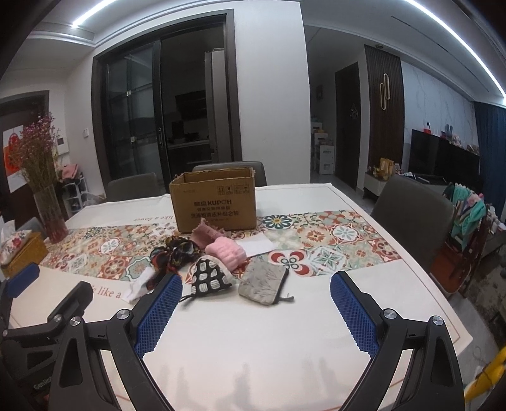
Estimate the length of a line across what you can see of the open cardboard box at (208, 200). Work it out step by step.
Actual span ≈ 22.8 cm
Endpoints: (171, 202), (255, 198)
Span in the image = √((255 - 171)² + (202 - 198)²) = 84 px
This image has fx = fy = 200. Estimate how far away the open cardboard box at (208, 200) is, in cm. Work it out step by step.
Depth = focal length · actual span / span in the image = 200 · 22.8 / 84 = 54.3 cm
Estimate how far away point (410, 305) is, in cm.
26.0
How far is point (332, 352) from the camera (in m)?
0.222
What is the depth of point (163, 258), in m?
0.386
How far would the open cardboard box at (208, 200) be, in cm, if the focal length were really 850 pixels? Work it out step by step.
Depth = focal length · actual span / span in the image = 850 · 22.8 / 84 = 230.7 cm
